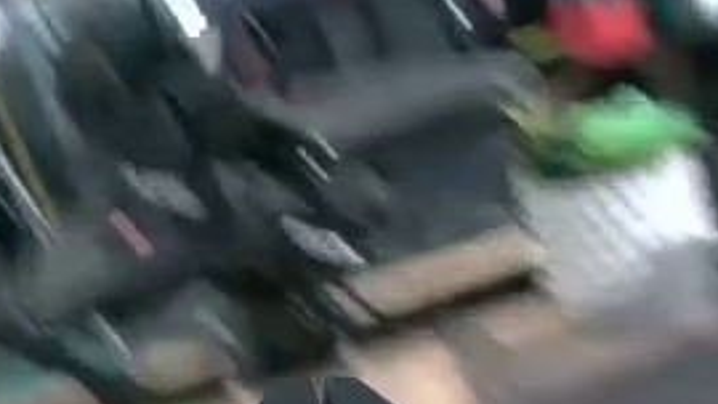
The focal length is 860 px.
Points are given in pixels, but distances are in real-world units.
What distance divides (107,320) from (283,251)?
1.987 ft

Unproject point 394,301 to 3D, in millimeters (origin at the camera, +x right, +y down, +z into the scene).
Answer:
(32, 99, 863)

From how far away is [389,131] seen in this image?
4.159ft

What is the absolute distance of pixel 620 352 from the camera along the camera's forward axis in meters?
0.675

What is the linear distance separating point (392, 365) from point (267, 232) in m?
0.216

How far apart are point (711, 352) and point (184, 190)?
386 mm

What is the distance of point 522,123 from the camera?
0.727 meters

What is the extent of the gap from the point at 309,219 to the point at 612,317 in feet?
0.836

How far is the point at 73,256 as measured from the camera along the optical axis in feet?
4.310

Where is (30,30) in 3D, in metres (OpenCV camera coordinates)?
(-1.295, -0.680, 3.305)

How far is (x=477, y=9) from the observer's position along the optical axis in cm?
347.4

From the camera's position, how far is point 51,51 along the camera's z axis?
3.331 m

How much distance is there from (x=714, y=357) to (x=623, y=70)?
2.280 meters

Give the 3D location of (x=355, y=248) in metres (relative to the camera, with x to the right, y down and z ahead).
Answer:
(-0.005, 0.034, 0.634)

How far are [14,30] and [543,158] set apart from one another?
3.062 metres

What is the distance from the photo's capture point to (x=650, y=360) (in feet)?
2.137

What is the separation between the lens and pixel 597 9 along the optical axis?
2685mm

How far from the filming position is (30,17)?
3.303 metres
